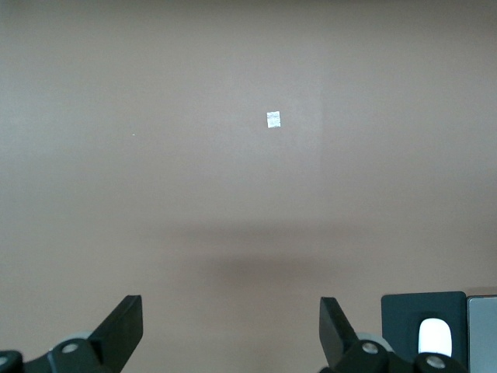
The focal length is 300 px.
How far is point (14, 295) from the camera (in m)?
0.65
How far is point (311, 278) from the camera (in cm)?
59.7
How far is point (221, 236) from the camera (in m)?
0.60
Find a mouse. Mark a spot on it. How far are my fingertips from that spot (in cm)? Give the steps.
Where the fingertips would meet: pixel (232, 303), depth ≈ 16.4 cm
Mouse: pixel (435, 338), depth ≈ 57.1 cm
Ahead = object depth − fingertip depth = 57.1 − 16.4 = 40.7 cm
Right of the fingertips ≈ 36.3 cm
Down from the fingertips ≈ 22.2 cm
Total distance = √(ahead² + right² + down²) = √(40.7² + 36.3² + 22.2²) = 58.9 cm
